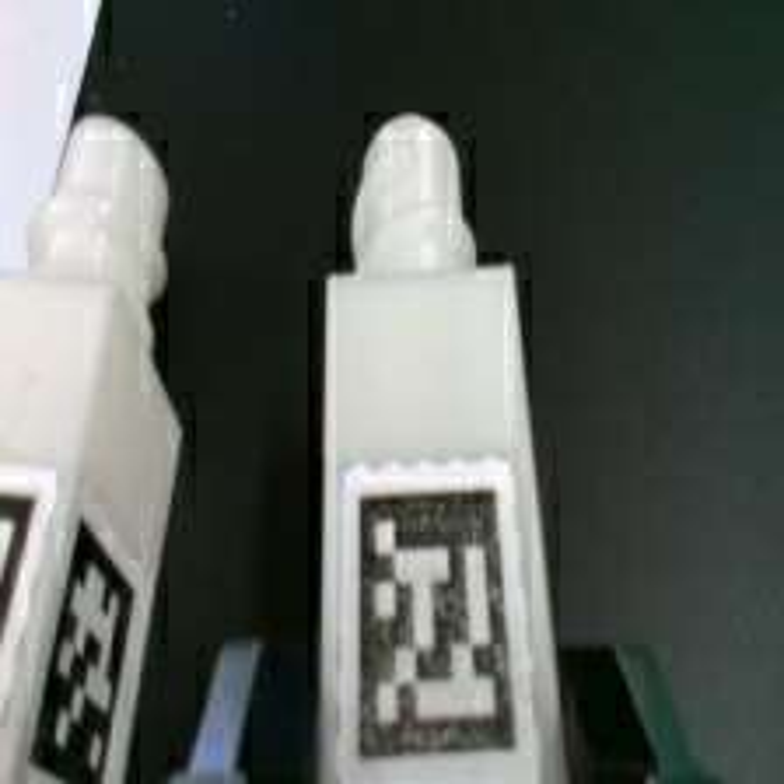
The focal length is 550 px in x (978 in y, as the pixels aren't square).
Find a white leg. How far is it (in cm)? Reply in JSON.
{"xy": [432, 421], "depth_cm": 8.2}
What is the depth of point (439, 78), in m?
0.146
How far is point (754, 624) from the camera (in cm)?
10.4
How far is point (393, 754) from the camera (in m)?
0.067
